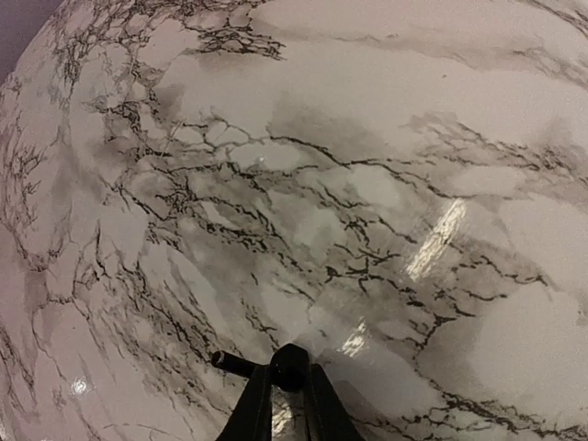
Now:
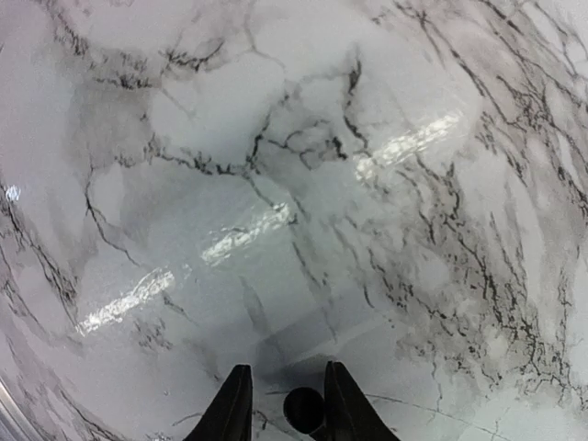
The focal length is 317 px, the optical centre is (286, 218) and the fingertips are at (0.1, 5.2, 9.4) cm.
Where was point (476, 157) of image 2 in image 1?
[148, 251]
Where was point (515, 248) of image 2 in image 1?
[188, 297]
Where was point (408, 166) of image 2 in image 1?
[120, 273]
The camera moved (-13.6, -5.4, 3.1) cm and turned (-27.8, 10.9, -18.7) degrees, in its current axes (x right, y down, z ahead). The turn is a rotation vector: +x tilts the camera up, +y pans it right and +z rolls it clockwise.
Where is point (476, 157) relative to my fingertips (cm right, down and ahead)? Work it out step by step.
Same point in image 1: (148, 251)
Lens distortion: too large to triangulate
Depth ≈ 8.1 cm
Right of the camera ≈ 5.6 cm
Down from the camera ≈ -1.8 cm
From the fingertips = (right, down, depth) - fingertips = (5.6, -1.8, 8.1) - (0.1, 5.2, 9.4) = (5.5, -7.0, -1.3) cm
Between the fingers? no
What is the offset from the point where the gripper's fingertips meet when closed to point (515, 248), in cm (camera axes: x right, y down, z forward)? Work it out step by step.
Same point in image 1: (188, 297)
Lens distortion: too large to triangulate
Depth ≈ 8.2 cm
Right of the camera ≈ 7.3 cm
Down from the camera ≈ 1.0 cm
From the fingertips = (right, down, depth) - fingertips = (7.3, 1.0, 8.2) - (0.1, 5.2, 9.4) = (7.2, -4.2, -1.2) cm
Between the fingers? no
